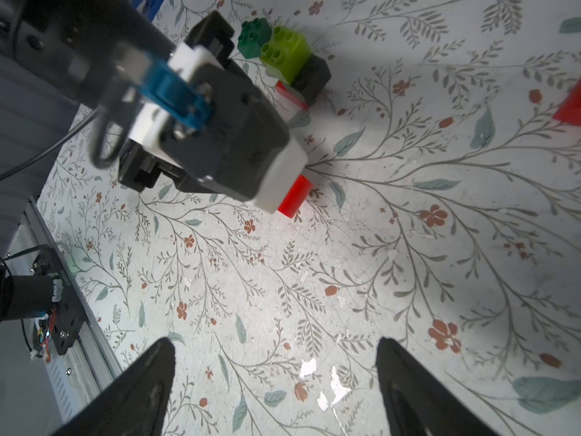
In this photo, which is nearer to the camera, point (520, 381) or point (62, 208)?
point (520, 381)

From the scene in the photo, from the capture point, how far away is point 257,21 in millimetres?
277

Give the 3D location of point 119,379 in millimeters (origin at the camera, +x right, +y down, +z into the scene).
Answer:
(-50, 44, 70)

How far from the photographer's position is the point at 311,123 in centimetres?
24.6

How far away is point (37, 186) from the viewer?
1.794 feet

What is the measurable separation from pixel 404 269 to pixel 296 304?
0.305 feet

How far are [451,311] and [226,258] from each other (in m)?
0.200

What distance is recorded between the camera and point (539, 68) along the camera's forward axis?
175 mm

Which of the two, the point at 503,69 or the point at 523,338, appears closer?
the point at 523,338

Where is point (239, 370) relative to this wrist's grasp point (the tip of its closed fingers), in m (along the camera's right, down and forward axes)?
(-0.044, 0.085, 0.135)

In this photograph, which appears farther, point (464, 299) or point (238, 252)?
point (238, 252)

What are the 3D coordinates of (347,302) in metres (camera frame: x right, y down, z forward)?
(0.045, 0.063, 0.201)

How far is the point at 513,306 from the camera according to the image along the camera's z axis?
159 mm

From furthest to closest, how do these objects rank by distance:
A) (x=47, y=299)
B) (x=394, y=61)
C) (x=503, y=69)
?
(x=47, y=299) > (x=394, y=61) > (x=503, y=69)

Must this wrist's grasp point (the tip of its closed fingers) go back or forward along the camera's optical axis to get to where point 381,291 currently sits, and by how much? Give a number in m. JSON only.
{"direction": "forward", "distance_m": 0.096}

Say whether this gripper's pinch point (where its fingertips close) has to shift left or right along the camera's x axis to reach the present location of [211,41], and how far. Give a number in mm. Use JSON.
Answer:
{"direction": "left", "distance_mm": 42}

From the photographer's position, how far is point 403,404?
0.084 metres

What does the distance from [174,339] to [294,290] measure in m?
0.159

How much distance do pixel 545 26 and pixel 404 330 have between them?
222 mm

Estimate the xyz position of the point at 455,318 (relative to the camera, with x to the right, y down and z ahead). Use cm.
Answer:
(10.9, 6.3, 17.0)

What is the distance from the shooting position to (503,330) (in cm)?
15.9

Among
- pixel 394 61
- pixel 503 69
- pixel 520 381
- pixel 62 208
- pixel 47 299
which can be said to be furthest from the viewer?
pixel 62 208

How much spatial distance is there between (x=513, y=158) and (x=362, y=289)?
5.21 inches

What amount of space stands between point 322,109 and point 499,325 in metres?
0.208

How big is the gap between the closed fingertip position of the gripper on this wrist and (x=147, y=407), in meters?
0.047

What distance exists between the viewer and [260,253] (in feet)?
0.802

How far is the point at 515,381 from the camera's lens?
15.3 centimetres
